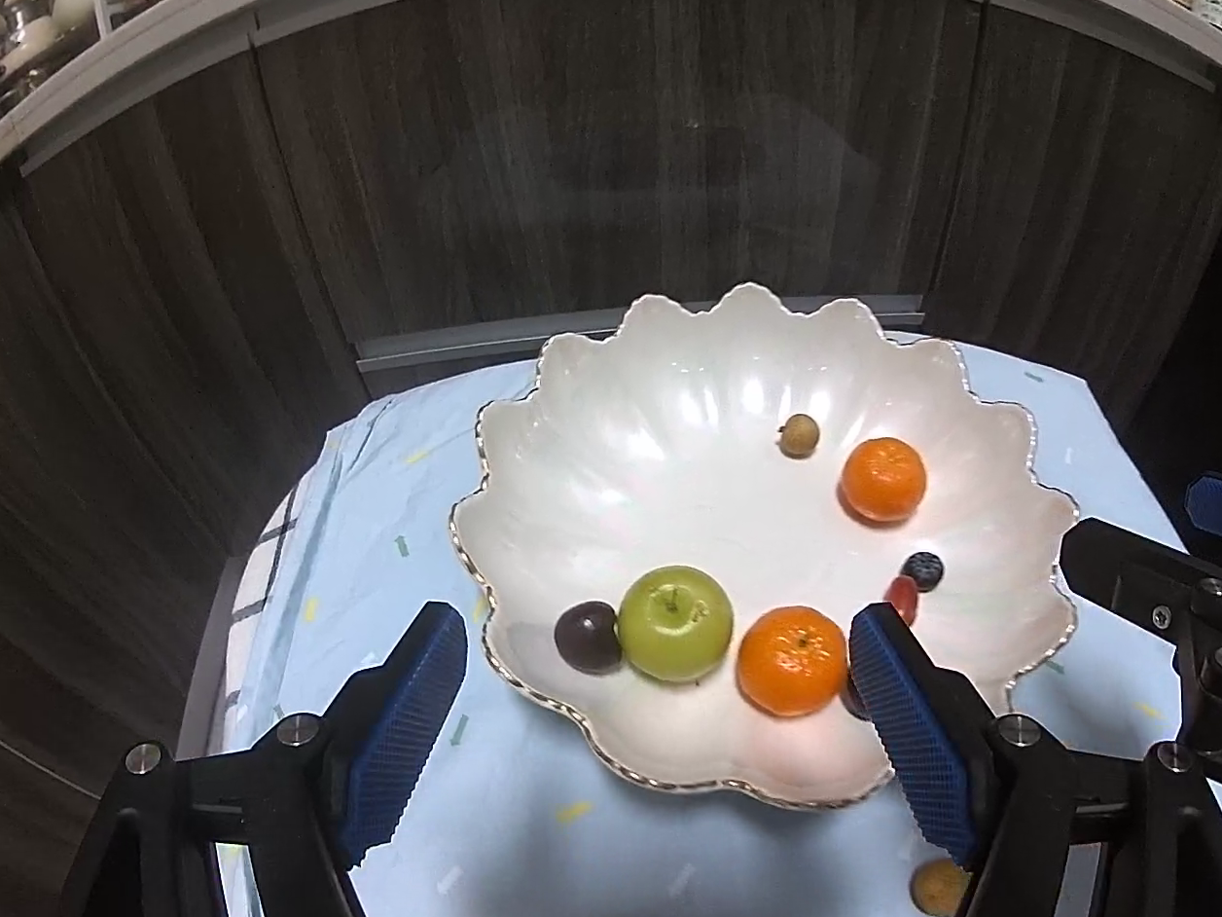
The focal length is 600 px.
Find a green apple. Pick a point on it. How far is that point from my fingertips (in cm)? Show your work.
Where the fingertips would meet: pixel (655, 608), depth ≈ 13.1 cm
Green apple: pixel (677, 618), depth ≈ 23.1 cm
Ahead = object depth − fingertip depth = 23.1 − 13.1 = 10.0 cm
Right of the fingertips ≈ 0.9 cm
Down from the fingertips ≈ 3.1 cm
Total distance = √(ahead² + right² + down²) = √(10.0² + 0.9² + 3.1²) = 10.5 cm
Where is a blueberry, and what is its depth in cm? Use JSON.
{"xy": [920, 566], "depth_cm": 27.4}
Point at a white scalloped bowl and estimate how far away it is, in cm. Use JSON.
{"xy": [640, 456], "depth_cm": 33.6}
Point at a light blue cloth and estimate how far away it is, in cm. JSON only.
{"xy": [548, 908], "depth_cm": 18.4}
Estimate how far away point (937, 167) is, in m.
0.455
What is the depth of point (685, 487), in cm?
33.1
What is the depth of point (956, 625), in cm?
25.4
